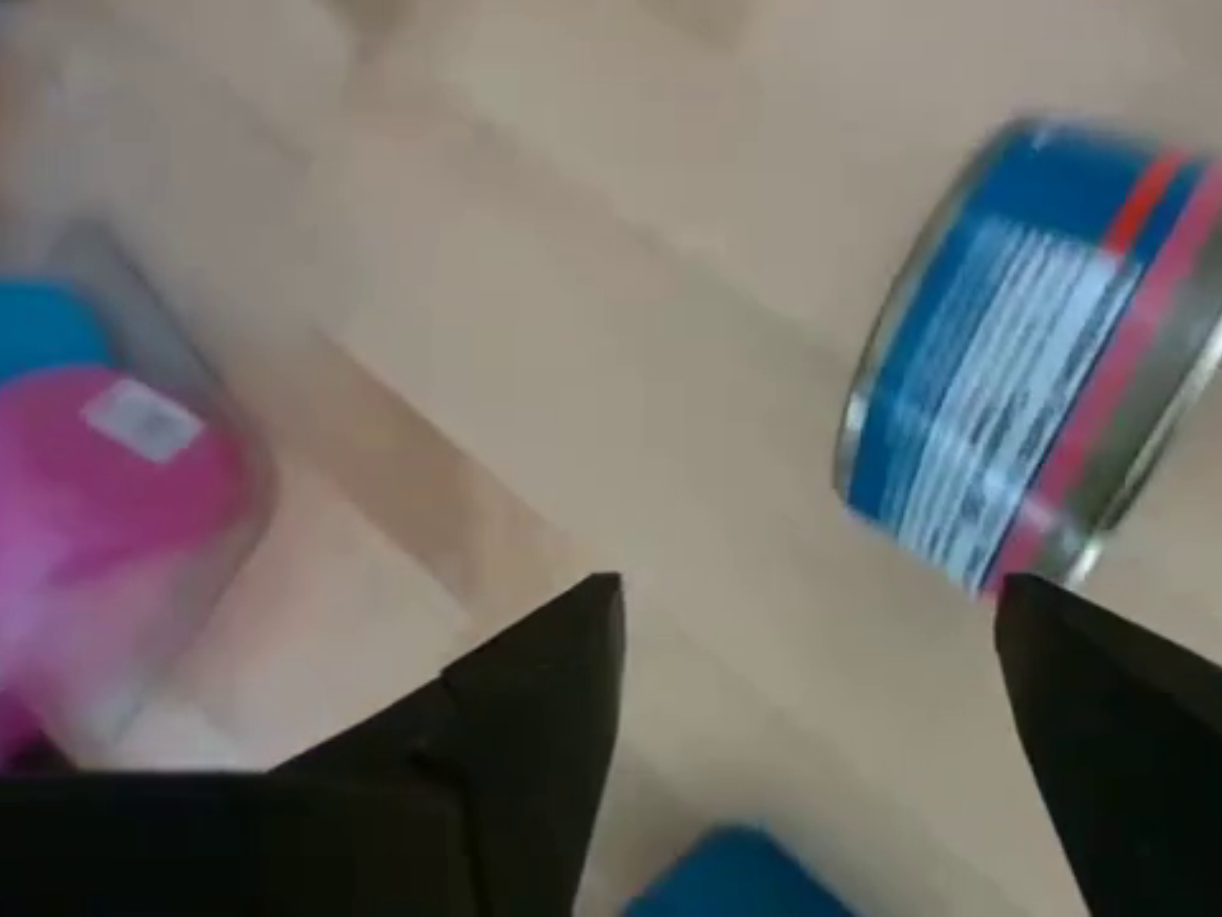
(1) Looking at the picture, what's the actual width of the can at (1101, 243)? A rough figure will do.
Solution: 0.05 meters
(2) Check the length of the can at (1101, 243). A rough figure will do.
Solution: 0.09 meters
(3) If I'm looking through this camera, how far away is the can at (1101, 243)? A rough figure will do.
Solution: 0.13 meters
